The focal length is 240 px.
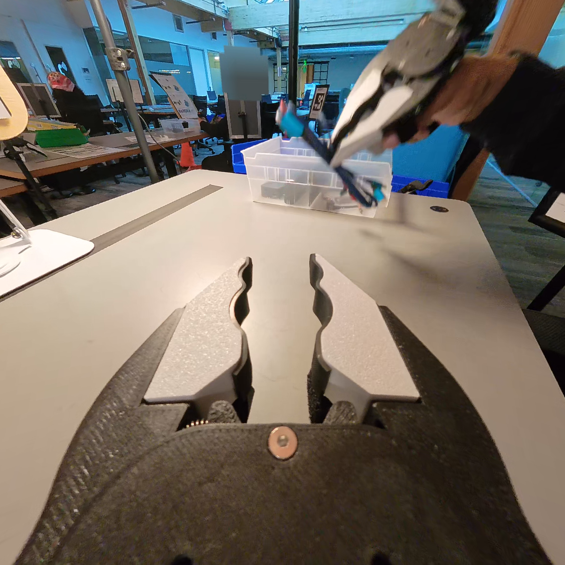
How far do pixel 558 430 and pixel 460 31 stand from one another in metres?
0.345

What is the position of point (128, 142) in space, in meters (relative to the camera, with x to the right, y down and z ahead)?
(-1.181, -1.077, 1.820)

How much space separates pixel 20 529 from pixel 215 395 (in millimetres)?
183

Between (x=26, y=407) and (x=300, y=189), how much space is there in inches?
18.59

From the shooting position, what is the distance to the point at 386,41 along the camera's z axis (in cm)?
484.1

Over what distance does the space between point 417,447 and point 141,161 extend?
2.297 metres

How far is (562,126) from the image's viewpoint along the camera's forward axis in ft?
0.832

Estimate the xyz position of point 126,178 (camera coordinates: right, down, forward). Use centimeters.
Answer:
(-237.3, -159.2, 361.8)

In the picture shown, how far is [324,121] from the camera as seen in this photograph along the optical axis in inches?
95.55

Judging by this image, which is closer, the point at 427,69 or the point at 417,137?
the point at 427,69

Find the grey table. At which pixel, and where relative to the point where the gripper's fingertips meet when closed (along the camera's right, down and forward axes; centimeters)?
(183, 275), offset (-13.5, 0.6, 17.1)

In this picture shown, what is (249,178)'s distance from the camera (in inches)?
19.69

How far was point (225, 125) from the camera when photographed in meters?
2.158

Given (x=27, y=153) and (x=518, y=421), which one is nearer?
(x=518, y=421)

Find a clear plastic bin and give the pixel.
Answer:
(293, 180)

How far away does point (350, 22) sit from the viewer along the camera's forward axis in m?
4.866

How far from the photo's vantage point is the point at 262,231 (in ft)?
1.390

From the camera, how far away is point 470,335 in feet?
0.796

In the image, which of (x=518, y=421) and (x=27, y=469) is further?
(x=518, y=421)

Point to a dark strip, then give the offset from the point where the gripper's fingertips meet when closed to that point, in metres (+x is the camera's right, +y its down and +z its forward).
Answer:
(159, 214), offset (-0.251, -0.124, 0.330)
